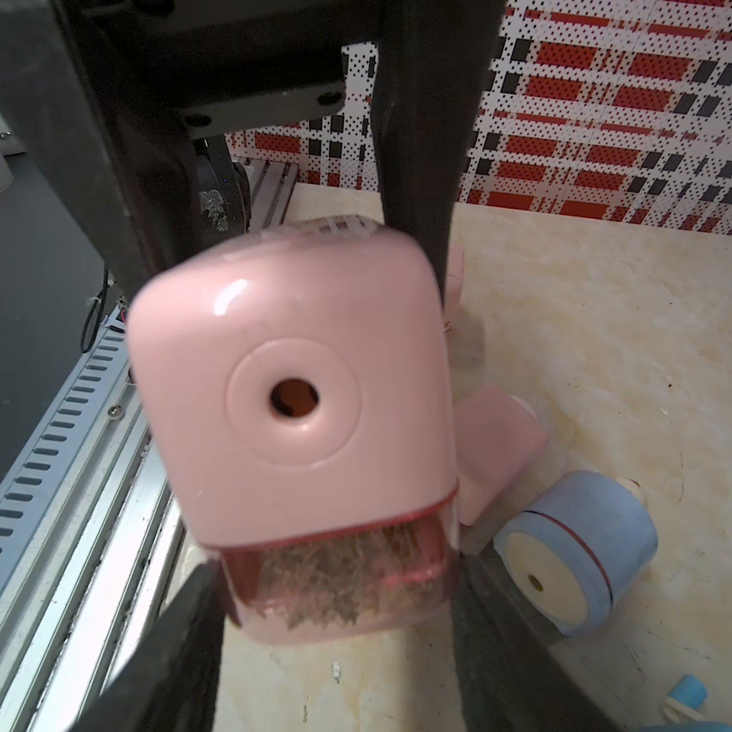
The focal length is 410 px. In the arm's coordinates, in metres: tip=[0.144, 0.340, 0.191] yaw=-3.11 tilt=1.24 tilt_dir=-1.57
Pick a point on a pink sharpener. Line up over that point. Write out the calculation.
Pink sharpener: at (286, 339)
Where the gripper would land: (336, 593)
Error right in the image ≈ -0.014 m
Error up in the image ≈ 0.018 m
Image right, in the arm's axes = (cos(yaw), sin(yaw)) = (cos(-3.11), sin(-3.11)) = (-1.000, -0.032)
Image up, in the arm's axes = (-sin(yaw), cos(yaw)) = (0.032, -1.000)
Move = error right * image right + error up * image up = -0.014 * (-1.000, -0.032) + 0.018 * (0.032, -1.000) = (0.015, -0.018) m
Goal = tip + move = (0.144, 0.340) + (0.015, -0.018) = (0.159, 0.322) m
Length of the move = sqrt(0.015^2 + (-0.018)^2) = 0.023 m
Lined up to begin with (within 0.02 m)? 0.023 >= 0.02, so no
